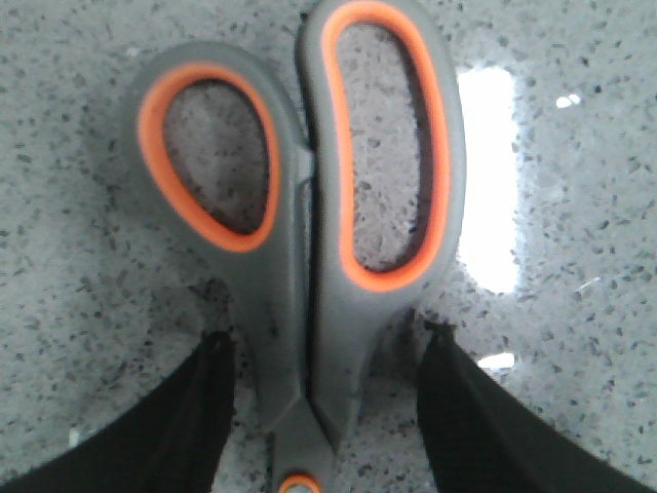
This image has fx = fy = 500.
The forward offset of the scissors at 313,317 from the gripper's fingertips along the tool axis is 1 centimeter.
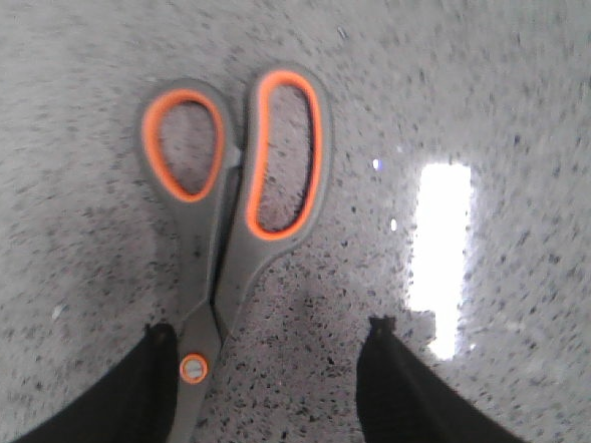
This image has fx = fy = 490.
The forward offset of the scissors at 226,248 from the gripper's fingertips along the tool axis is 8 centimeters.
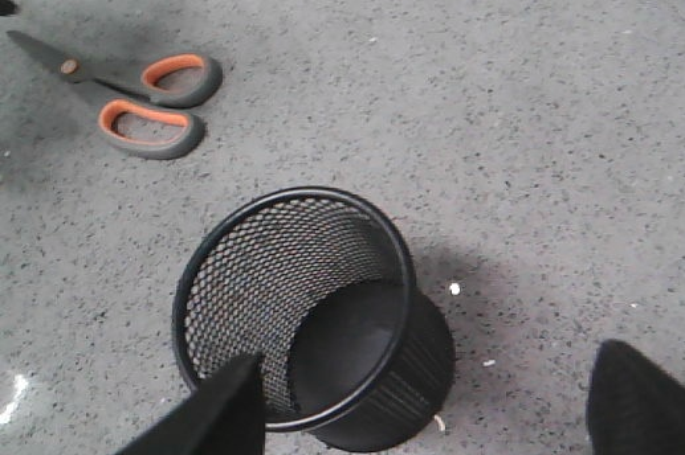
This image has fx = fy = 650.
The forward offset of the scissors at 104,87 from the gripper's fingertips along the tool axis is 34 centimeters.
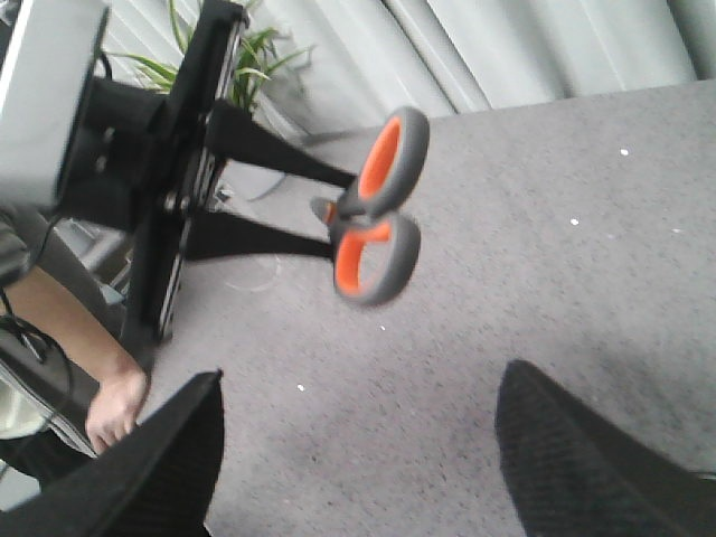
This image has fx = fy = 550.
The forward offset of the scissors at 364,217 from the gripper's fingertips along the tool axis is 14 centimeters.
